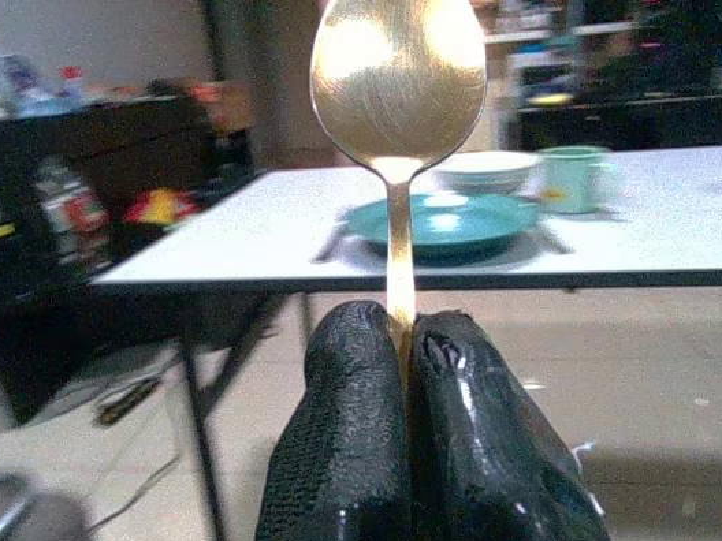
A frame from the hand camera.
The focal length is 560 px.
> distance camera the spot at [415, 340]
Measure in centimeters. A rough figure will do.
9
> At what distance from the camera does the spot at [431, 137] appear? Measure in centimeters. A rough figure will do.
13
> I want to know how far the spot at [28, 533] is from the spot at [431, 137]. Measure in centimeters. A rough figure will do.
75
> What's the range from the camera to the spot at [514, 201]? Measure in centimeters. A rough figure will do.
70
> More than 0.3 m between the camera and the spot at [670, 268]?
Yes
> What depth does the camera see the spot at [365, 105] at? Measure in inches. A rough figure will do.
5
